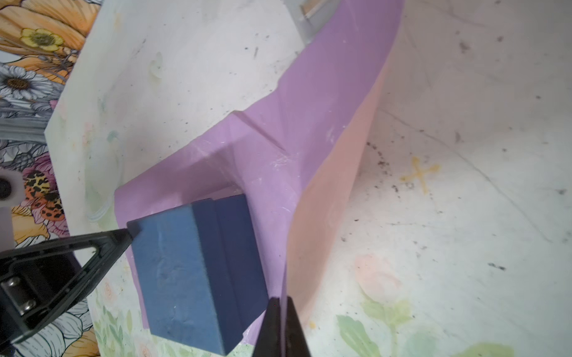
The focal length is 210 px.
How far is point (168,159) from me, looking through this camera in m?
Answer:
Around 0.313 m
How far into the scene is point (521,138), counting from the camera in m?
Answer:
Around 0.134 m
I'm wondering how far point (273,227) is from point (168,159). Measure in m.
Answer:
Around 0.201 m
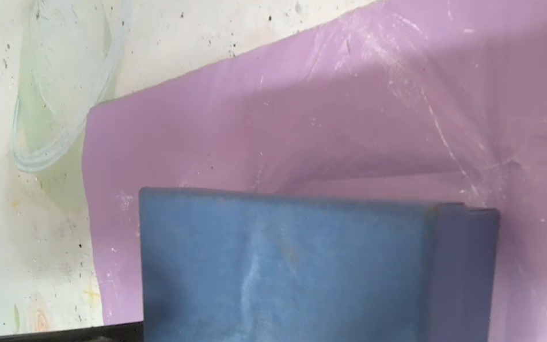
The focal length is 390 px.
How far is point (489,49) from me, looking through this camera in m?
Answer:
Around 0.148 m
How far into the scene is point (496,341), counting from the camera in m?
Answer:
Around 0.134 m
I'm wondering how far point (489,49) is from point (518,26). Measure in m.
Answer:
Around 0.012 m
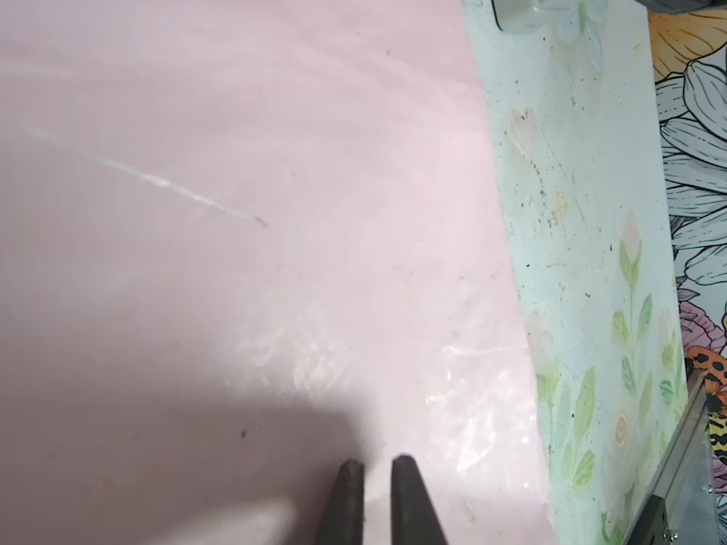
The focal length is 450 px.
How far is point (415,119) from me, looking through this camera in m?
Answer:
Around 0.102 m
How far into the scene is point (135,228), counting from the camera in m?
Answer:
Around 0.066 m
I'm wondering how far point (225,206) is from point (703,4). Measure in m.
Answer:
Around 0.275 m
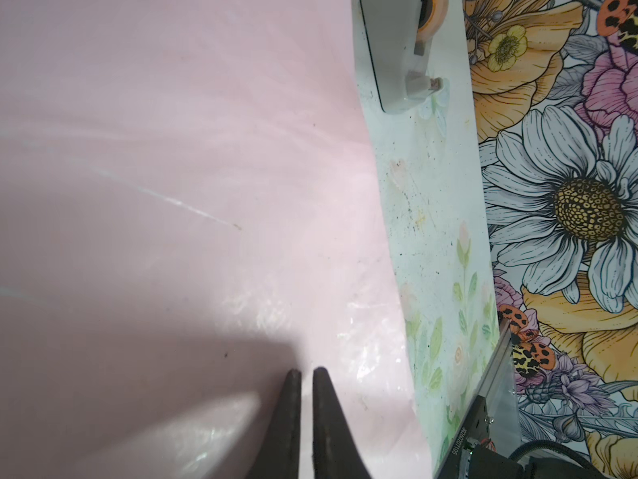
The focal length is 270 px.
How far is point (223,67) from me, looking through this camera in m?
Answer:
Around 0.071 m
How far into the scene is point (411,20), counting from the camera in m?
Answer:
Around 0.234 m
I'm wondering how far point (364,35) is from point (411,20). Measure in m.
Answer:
Around 0.043 m
